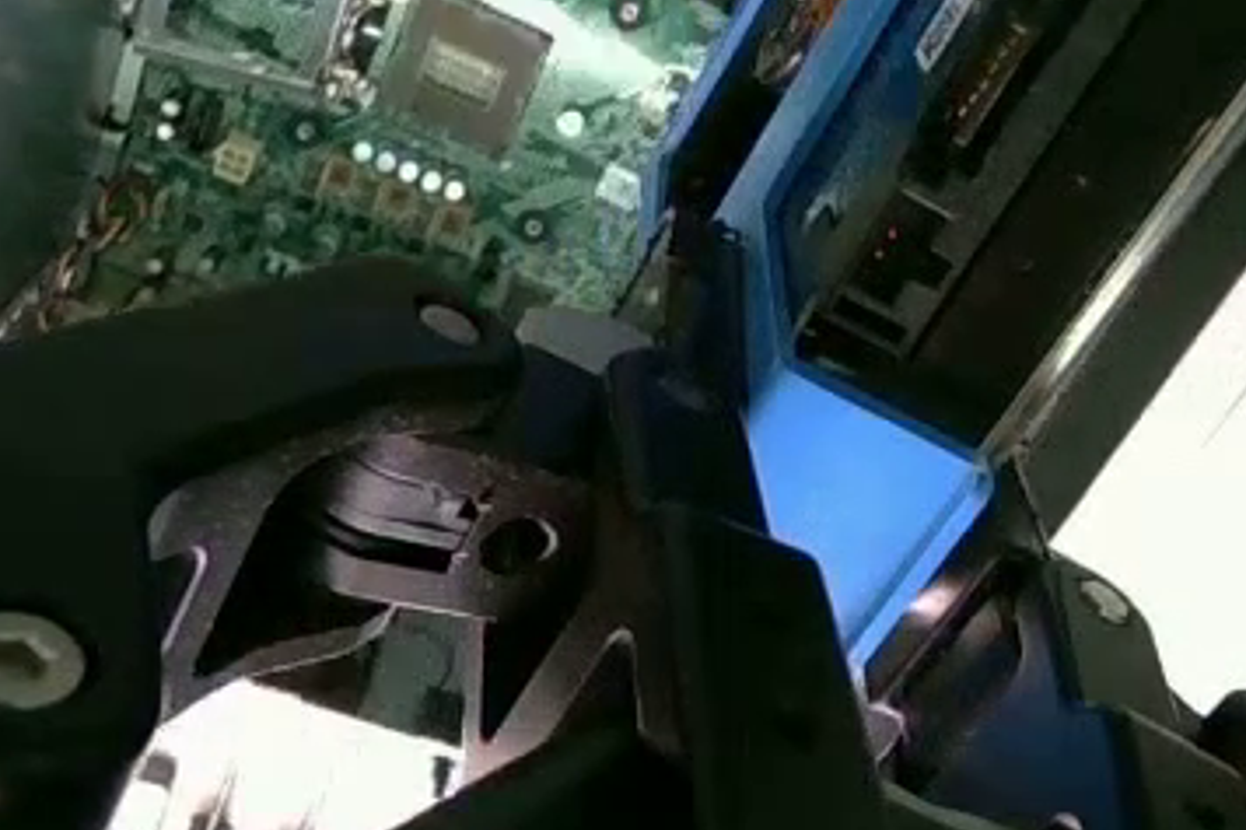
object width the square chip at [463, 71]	4 centimeters
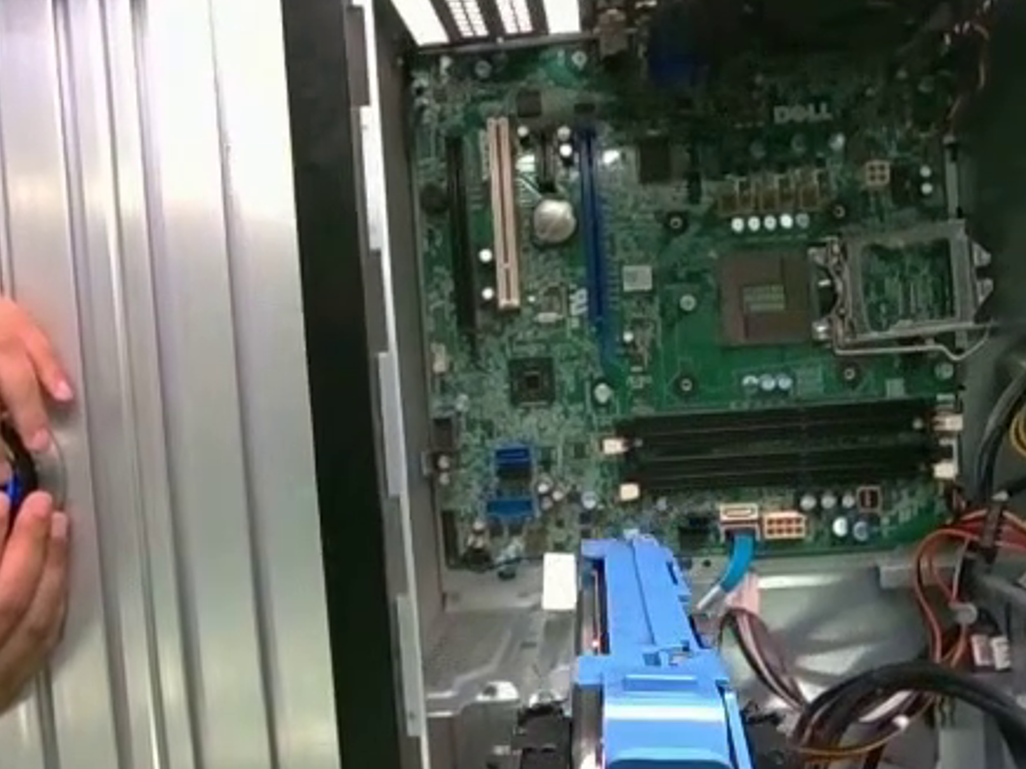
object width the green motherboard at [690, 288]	24 centimeters
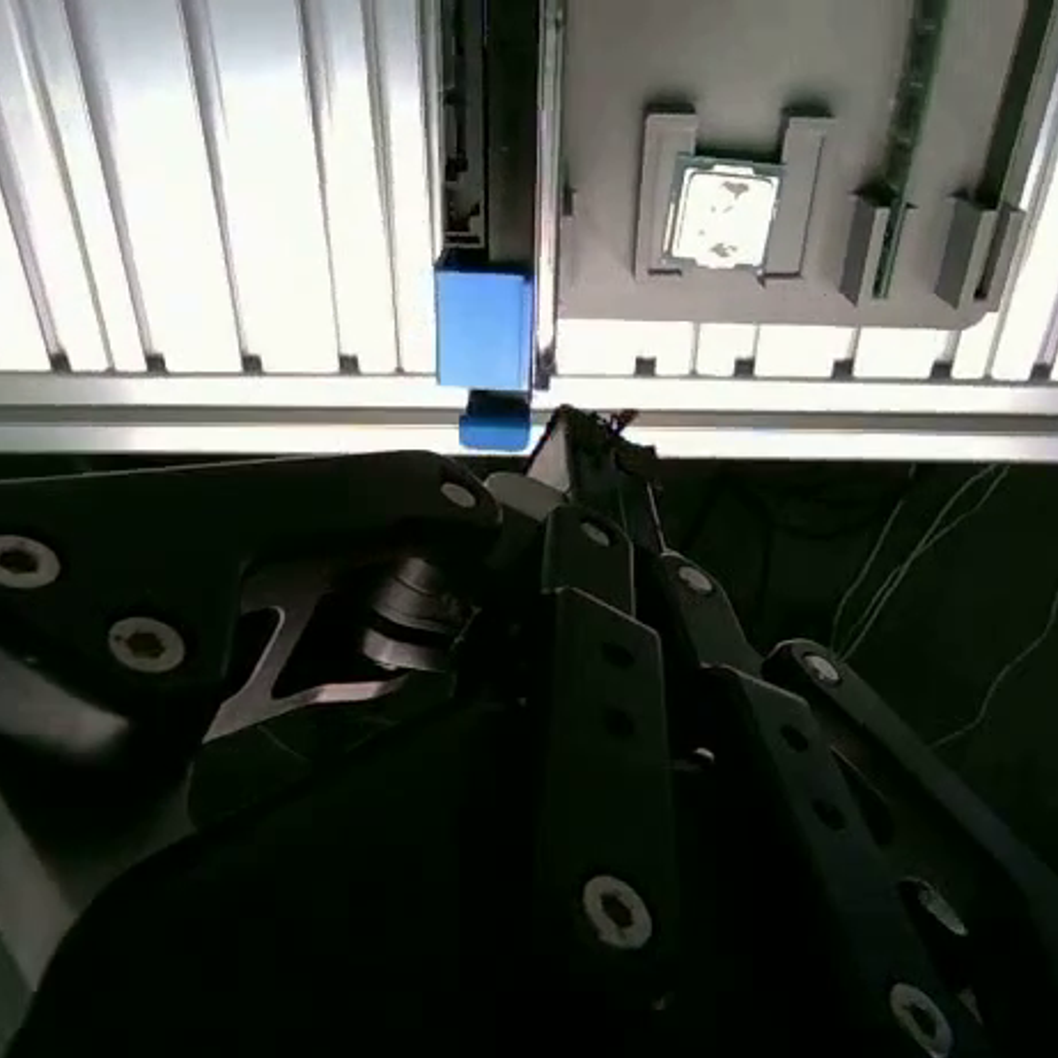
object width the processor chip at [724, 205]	4 centimeters
